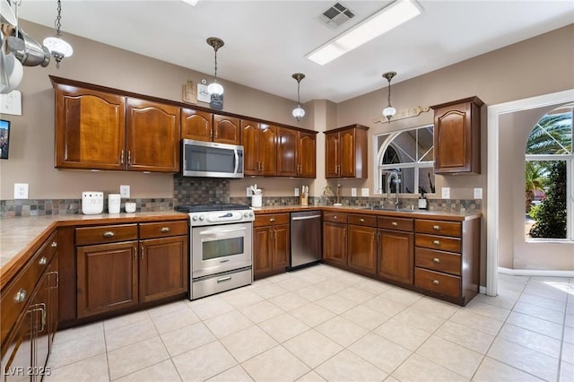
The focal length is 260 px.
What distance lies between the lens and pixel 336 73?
3.48 meters

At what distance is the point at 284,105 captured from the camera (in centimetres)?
442

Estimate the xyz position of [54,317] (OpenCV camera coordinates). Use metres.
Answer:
(-1.69, 0.92, 1.87)

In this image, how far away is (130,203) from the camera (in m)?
2.79

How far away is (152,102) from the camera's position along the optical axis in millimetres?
2787

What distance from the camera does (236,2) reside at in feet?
7.18

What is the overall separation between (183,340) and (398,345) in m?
1.64

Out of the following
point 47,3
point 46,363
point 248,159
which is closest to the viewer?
point 46,363

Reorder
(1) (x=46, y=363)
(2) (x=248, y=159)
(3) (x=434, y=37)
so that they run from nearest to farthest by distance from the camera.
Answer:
(1) (x=46, y=363), (3) (x=434, y=37), (2) (x=248, y=159)

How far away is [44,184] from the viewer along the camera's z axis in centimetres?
248

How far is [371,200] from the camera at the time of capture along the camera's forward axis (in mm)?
4055

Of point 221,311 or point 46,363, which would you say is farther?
point 221,311

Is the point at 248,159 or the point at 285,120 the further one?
the point at 285,120

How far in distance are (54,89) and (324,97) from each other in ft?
11.5

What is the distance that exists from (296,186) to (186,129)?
6.99 ft

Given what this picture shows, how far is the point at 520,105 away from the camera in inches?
107

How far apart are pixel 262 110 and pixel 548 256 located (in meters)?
4.62

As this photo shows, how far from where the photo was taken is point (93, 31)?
102 inches

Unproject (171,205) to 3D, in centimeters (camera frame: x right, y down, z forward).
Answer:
(-143, 18, 321)

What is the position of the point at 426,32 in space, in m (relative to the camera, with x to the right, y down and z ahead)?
(1.39, -1.58, 2.57)

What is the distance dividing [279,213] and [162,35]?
240 centimetres

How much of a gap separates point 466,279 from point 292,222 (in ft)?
6.79

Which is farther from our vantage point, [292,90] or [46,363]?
[292,90]
